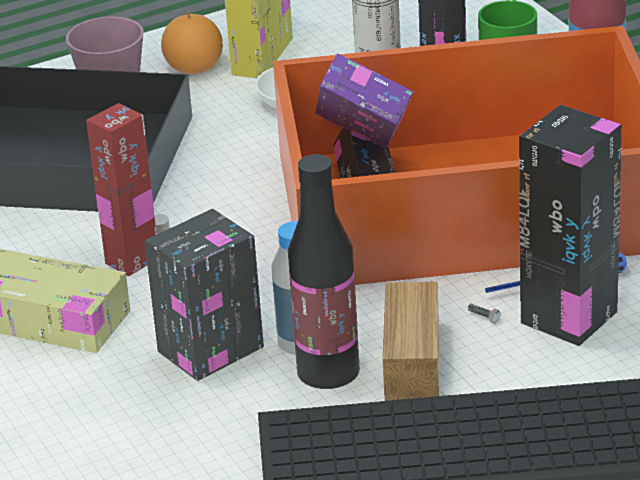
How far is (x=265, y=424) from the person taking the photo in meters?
2.027

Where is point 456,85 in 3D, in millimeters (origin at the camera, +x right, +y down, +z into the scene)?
(147, -167, 2403)

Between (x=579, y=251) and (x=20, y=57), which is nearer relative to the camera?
(x=579, y=251)

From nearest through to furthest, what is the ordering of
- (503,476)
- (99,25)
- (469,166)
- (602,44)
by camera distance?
(503,476) < (469,166) < (602,44) < (99,25)

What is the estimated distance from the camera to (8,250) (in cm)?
222.9

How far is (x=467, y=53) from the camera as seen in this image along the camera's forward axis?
238.3 centimetres

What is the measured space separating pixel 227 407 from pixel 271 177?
40.2 centimetres

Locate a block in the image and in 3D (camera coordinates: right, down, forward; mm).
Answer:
[411,340], at (85, 93, 2061)

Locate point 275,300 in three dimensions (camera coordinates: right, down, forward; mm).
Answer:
(-42, 58, 2117)

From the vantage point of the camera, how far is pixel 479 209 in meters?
2.194

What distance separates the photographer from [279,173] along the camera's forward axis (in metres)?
2.412

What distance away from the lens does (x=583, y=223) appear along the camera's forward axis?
2.048 metres

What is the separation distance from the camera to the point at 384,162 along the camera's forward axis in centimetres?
234.5

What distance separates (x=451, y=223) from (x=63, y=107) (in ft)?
1.850

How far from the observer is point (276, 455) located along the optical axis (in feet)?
6.510

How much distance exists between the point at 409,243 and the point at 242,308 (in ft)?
0.658

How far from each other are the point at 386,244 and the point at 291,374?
0.594 ft
